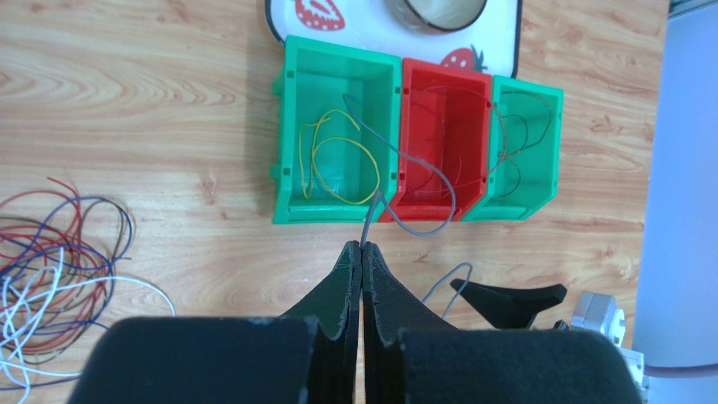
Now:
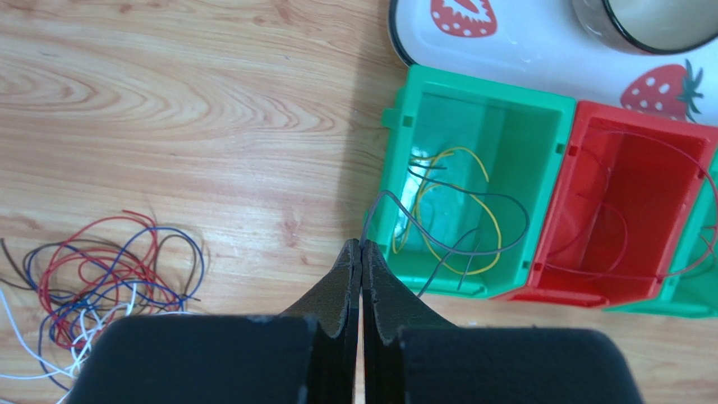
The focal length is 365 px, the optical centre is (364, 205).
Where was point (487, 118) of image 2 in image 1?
[350, 88]
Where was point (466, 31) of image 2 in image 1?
[324, 26]
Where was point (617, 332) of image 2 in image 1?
[479, 246]
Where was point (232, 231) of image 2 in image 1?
[155, 196]
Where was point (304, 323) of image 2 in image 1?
on the gripper
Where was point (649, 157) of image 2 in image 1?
[462, 104]
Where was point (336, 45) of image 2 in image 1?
[228, 37]
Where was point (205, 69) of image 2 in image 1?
[117, 58]
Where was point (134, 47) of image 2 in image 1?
[46, 39]
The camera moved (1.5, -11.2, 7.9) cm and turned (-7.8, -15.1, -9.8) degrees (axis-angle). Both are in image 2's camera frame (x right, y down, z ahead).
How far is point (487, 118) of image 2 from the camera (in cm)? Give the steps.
Same point in image 1: (350, 88)
Lens distortion: small
Without the rotation = (350, 88) rotated by (7.8, 15.1, 9.8) degrees = (476, 33)
Disparity in y = 33 − 118 = -85 px
Pixels from centre = 33 − 205 = -172 px
Depth = (focal length × move down − pixels from centre × move ahead) ÷ disparity = (365 × (-11.2) − (-172) × 7.9) ÷ (-85) = (-4088 − (-1358.8)) ÷ (-85) = -2729.2 ÷ (-85) = 32.1 cm
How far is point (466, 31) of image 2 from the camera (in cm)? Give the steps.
Same point in image 1: (324, 26)
Lens distortion: small
Without the rotation = (324, 26) rotated by (7.8, 15.1, 9.8) degrees = (460, -41)
Disparity in y = -41 − 31 = -72 px
Pixels from centre = -41 − 205 = -246 px
Depth = (focal length × move down − pixels from centre × move ahead) ÷ disparity = (365 × (-11.2) − (-246) × 7.9) ÷ (-72) = (-4088 − (-1943.4)) ÷ (-72) = -2144.6 ÷ (-72) = 29.8 cm
